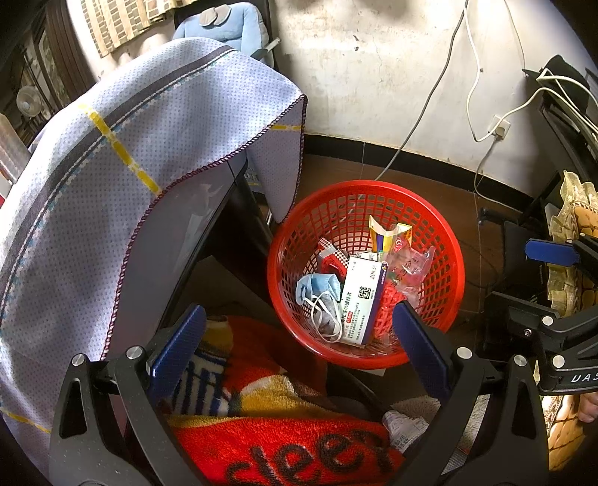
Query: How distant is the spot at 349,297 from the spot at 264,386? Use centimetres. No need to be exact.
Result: 14cm
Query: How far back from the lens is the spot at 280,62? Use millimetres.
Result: 712mm
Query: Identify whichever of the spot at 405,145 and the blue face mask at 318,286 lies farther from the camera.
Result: the spot at 405,145
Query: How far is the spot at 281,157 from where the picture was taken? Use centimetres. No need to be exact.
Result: 18cm
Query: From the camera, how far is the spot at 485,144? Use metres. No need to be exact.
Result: 0.67m
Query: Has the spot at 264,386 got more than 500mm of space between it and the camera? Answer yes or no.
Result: no
